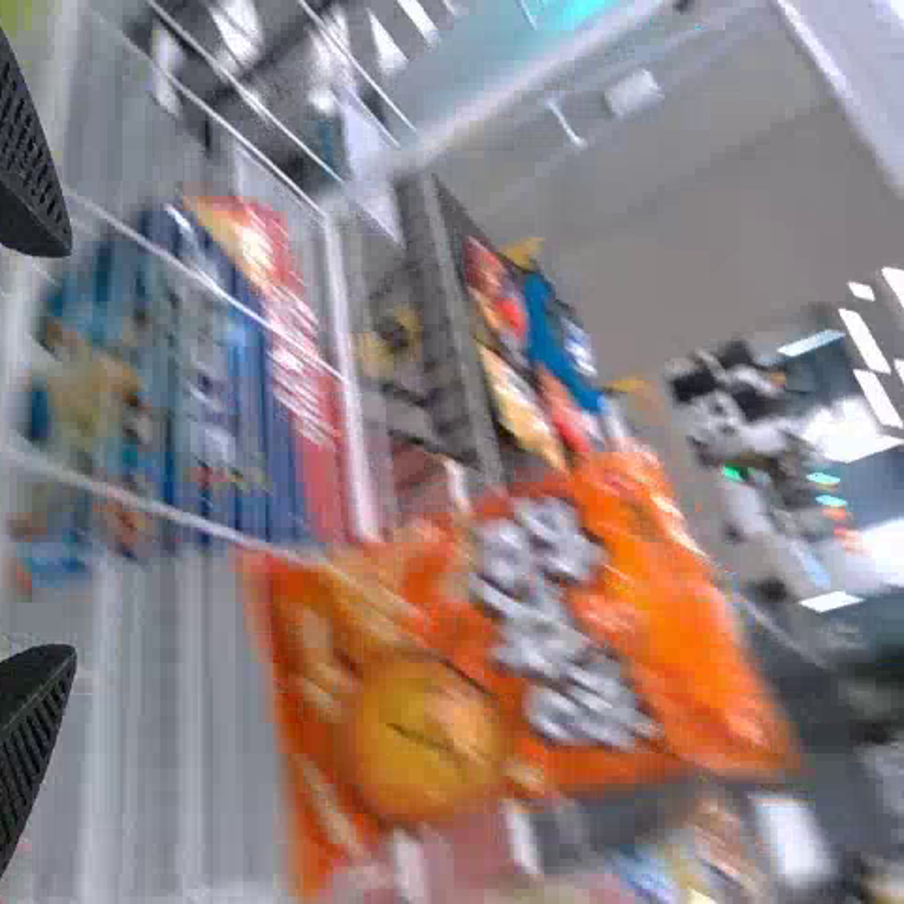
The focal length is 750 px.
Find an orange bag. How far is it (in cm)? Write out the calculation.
Location: (449, 682)
Endpoints: (277, 723), (725, 604)
Span in the image = √((725 − 277)² + (723 − 604)²) = 464 px
True span ≈ 21.4 cm
Distance = focal length × true span ÷ span in the image = 750 × 21.4 ÷ 464 = 34.6 cm
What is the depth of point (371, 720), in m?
0.329
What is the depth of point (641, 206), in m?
1.888
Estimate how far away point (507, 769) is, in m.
0.317
